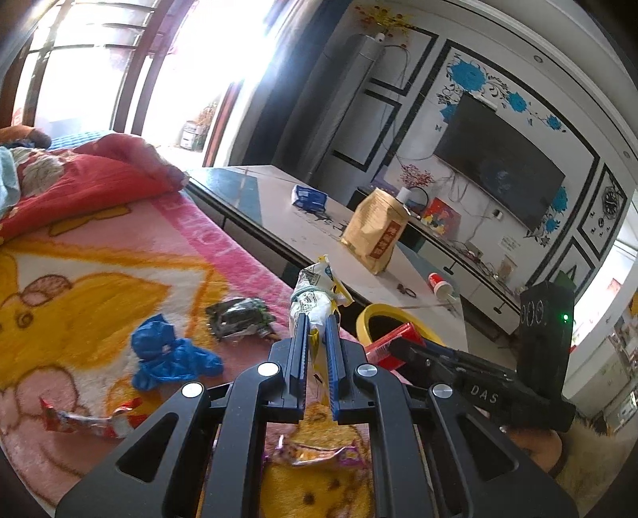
3D distance between the brown paper bag at (x=377, y=235) and the tipped red cup at (x=439, y=285) (m): 0.36
the brown paper bag at (x=377, y=235) depth (from camera) (m): 0.79
distance between the purple wrapper at (x=319, y=454) and the dark wrapper at (x=239, y=319) (m): 0.16
depth reading for the dark wrapper at (x=239, y=319) (m): 0.25
depth offset the blue crumple at (x=168, y=355) relative to the yellow-and-white snack bag at (x=317, y=291) (m): 0.04
